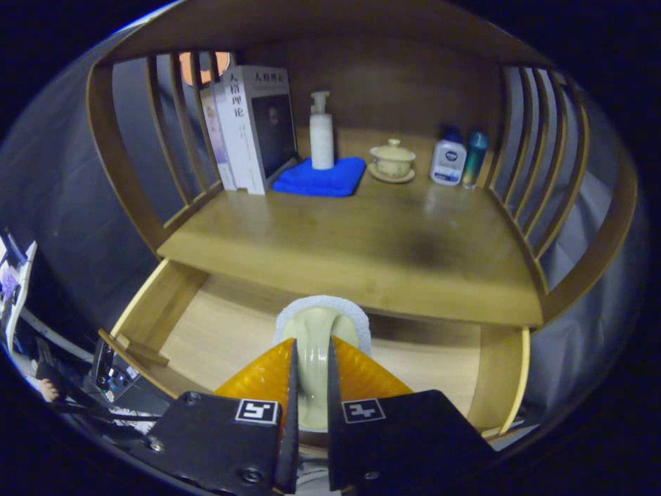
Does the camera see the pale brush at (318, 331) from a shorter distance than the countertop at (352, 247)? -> Yes.
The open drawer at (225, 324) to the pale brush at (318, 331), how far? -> 0.231 m.
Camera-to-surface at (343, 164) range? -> 0.439 m.
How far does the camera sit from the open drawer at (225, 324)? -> 0.304 m.
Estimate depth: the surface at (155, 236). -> 0.270 m.
